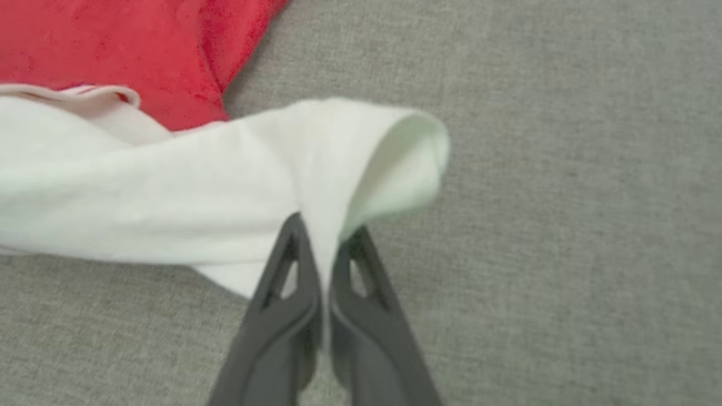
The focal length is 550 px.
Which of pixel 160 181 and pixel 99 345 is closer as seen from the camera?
pixel 160 181

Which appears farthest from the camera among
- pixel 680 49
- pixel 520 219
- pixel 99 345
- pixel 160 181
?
pixel 680 49

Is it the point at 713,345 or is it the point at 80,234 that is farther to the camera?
the point at 713,345

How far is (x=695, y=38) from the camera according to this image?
0.216 m

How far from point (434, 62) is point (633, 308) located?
0.348 ft

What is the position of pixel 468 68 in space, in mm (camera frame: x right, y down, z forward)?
(39, -50, 204)

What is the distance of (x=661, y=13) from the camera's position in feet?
0.730

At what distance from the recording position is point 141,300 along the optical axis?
0.523 feet

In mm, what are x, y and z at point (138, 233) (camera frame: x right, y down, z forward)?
(-55, 7, 130)

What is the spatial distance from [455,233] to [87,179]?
10.6cm

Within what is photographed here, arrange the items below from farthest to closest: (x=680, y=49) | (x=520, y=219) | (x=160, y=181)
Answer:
(x=680, y=49) → (x=520, y=219) → (x=160, y=181)

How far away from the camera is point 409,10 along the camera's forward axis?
0.718 ft

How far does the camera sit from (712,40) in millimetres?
216

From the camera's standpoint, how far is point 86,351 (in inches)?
6.04

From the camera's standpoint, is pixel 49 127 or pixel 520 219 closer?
pixel 49 127

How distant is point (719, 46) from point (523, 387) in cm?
15.6

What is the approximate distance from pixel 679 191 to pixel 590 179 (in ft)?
0.093

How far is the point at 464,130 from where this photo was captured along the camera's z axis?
0.190 metres

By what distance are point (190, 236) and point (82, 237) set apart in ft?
0.098

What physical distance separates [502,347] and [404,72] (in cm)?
10.2

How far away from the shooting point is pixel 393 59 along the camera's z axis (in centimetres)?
20.5

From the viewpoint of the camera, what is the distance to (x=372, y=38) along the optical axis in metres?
0.210

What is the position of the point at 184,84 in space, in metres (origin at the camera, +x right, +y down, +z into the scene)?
(-0.063, -0.043, 0.192)
